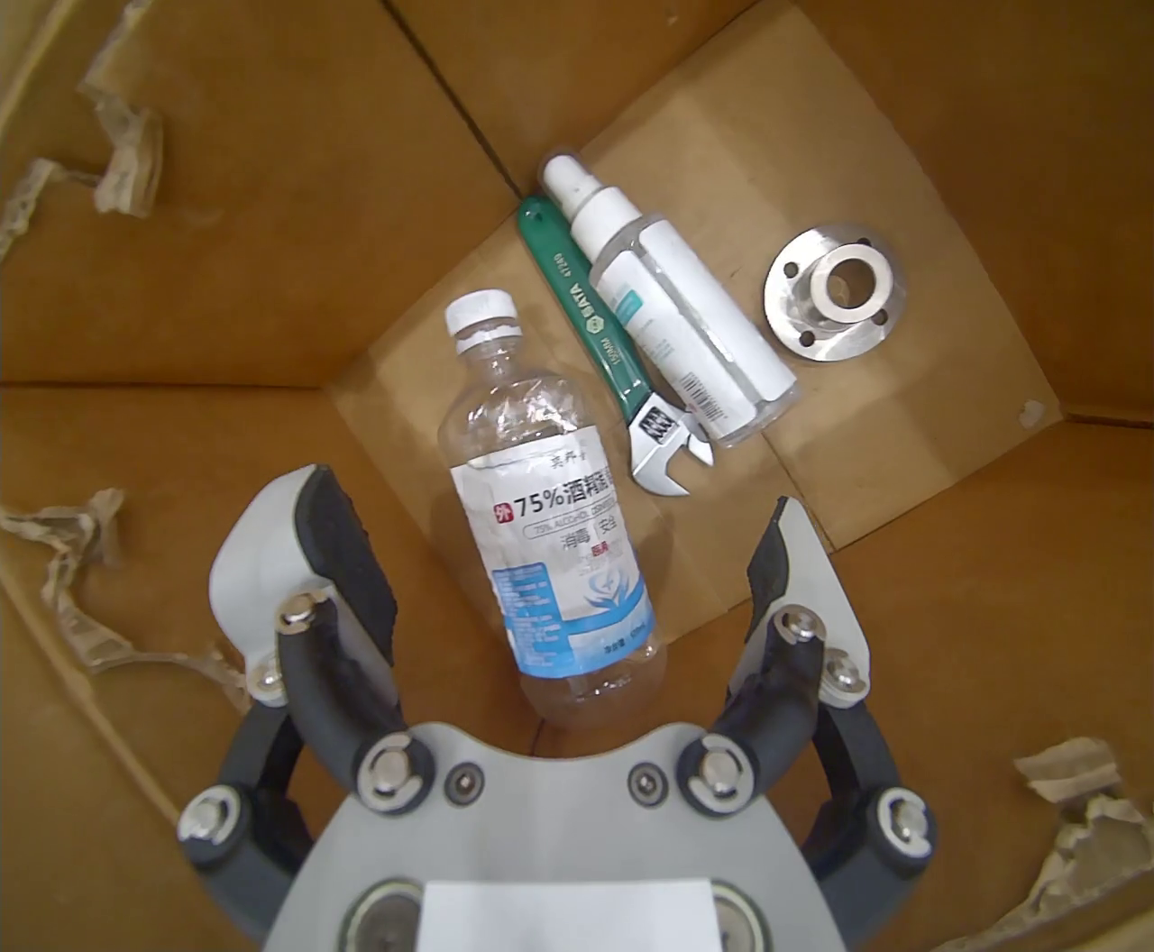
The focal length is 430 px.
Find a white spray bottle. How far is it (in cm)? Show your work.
Position in the image: (683, 316)
Edges: (555, 156), (767, 427)
Size in the image = √((767 − 555)² + (427 − 156)²) = 344 px
Actual size ≈ 14.4 cm
Depth = focal length × actual size ÷ size in the image = 430 × 14.4 ÷ 344 = 18.0 cm
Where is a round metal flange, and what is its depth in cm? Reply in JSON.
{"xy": [833, 294], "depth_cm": 18.2}
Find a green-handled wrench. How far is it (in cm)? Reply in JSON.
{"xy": [590, 313], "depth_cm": 19.8}
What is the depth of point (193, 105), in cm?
8.5
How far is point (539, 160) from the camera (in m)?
0.179
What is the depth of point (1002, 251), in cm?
15.5
